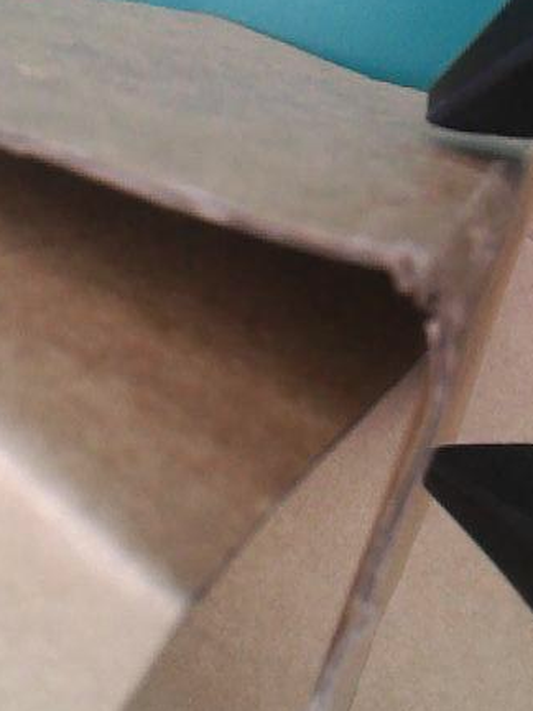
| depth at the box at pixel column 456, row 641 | 13 inches |
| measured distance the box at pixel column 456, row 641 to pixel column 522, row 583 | 10 inches |
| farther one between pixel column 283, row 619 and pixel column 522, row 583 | pixel column 283, row 619 |
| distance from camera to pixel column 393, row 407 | 11 inches |
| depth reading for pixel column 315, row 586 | 12 inches |
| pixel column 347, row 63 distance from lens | 9 inches |
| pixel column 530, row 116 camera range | 4 inches |
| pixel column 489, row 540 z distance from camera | 4 inches |
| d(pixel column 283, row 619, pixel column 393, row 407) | 4 inches |
